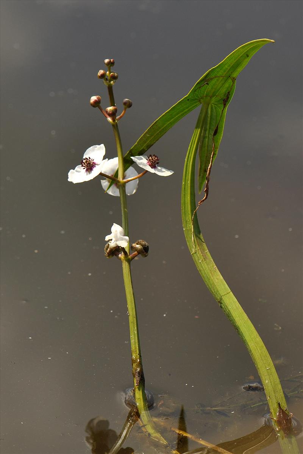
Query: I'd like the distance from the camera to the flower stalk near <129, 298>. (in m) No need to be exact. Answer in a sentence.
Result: Looking through the camera, the flower stalk near <129, 298> is about 0.37 m away.
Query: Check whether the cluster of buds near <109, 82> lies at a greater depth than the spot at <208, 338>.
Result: No
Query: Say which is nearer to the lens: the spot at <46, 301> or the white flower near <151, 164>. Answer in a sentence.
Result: Weighing the spot at <46, 301> against the white flower near <151, 164> for camera distance, the nearer is the white flower near <151, 164>.
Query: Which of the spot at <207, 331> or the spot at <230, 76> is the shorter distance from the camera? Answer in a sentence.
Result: Of the spot at <207, 331> and the spot at <230, 76>, nearest the camera position is the spot at <230, 76>.
